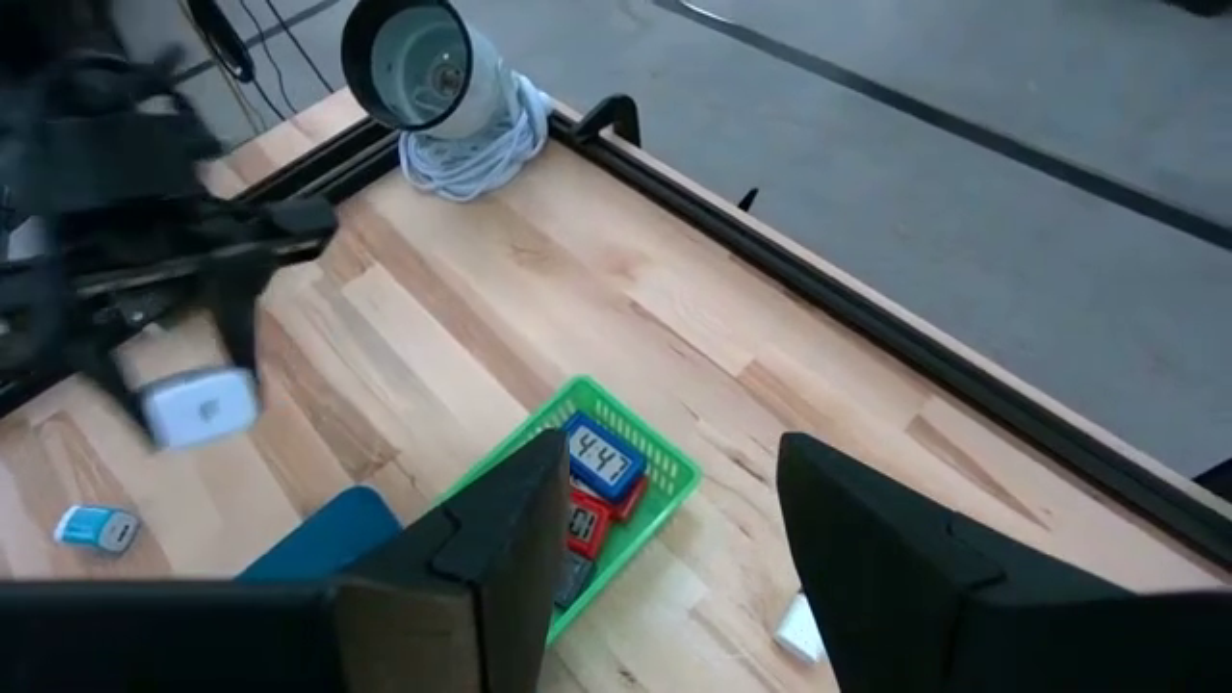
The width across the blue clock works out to 38 mm.
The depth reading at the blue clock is 426 mm.
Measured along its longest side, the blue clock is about 61 mm.
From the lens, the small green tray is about 406 mm away.
